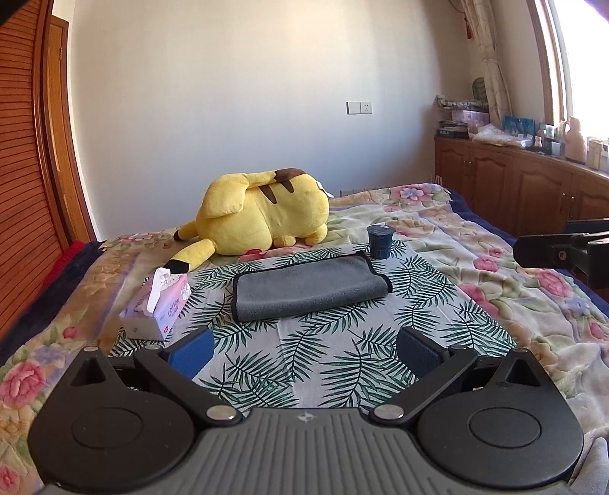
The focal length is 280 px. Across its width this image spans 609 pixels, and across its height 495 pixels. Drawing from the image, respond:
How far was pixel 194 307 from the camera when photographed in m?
0.530

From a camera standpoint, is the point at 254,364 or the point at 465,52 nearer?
the point at 254,364

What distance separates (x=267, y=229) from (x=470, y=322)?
0.558 metres

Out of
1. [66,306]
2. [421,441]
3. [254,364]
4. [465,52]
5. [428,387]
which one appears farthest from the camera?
[465,52]

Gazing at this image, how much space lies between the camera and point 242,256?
2.432ft

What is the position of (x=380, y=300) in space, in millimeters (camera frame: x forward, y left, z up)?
(505, -132, -68)

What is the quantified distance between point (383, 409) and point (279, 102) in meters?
1.781

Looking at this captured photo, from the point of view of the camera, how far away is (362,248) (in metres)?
0.707

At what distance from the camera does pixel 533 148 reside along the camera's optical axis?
1055 millimetres

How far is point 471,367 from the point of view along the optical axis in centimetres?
7.9

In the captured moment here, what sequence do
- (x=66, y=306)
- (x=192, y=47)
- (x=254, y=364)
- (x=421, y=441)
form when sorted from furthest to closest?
1. (x=192, y=47)
2. (x=66, y=306)
3. (x=254, y=364)
4. (x=421, y=441)

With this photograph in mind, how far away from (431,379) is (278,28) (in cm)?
191.4

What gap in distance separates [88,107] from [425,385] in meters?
2.128

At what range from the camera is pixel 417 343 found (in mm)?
113

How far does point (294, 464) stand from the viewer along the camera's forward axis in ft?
0.146

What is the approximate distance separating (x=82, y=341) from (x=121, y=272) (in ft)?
0.946

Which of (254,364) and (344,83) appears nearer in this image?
(254,364)

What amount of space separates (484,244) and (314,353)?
621 mm

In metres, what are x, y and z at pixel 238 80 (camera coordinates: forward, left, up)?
(1.398, 0.418, 1.095)

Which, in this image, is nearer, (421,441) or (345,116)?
(421,441)

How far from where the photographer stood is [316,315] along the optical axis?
1.582 ft

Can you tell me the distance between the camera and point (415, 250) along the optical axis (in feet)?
2.392

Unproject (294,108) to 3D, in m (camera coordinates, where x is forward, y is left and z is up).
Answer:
(1.545, 0.083, 0.947)
